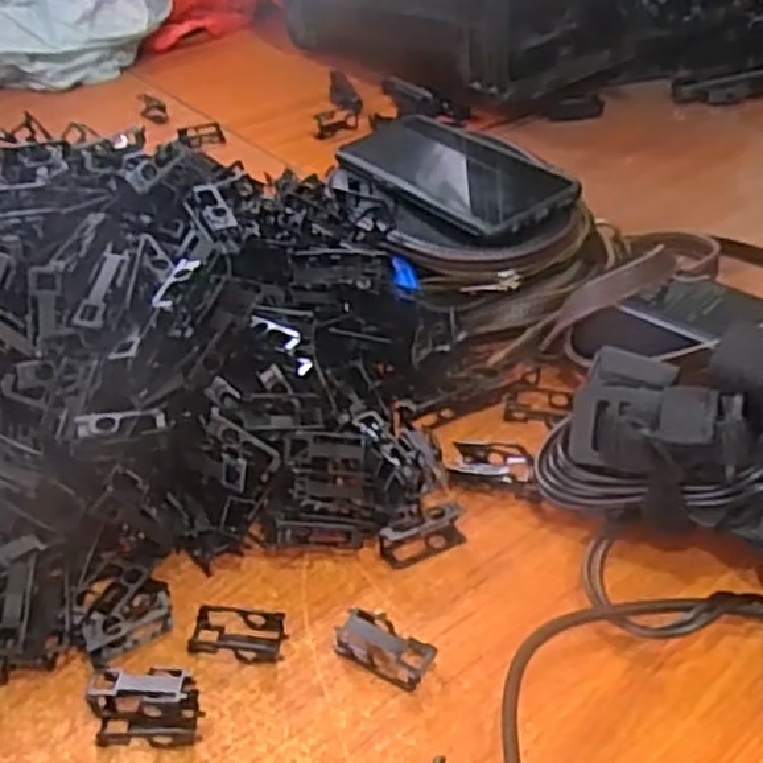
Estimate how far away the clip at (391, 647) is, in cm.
35.9
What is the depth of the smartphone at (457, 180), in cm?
55.9
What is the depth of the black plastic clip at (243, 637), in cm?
37.1
